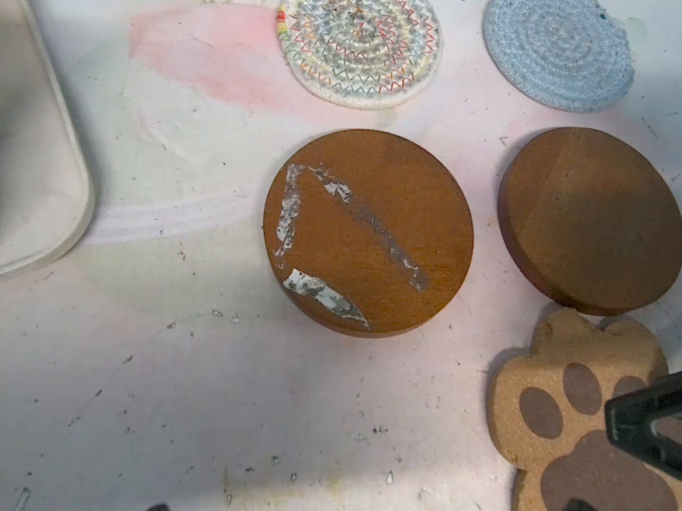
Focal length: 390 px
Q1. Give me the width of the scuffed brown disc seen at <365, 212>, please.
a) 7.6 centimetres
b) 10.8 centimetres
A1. b

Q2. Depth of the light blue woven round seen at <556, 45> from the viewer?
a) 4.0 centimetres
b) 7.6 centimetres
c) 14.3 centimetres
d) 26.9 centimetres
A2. d

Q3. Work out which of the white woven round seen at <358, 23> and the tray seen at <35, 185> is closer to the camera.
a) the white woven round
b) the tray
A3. b

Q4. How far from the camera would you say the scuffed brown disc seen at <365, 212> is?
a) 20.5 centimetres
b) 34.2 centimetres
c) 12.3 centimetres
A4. a

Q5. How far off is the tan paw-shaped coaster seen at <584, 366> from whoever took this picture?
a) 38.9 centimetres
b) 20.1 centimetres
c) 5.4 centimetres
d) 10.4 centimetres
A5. b

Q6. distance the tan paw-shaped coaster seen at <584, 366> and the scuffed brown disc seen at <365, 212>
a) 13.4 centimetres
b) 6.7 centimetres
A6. a

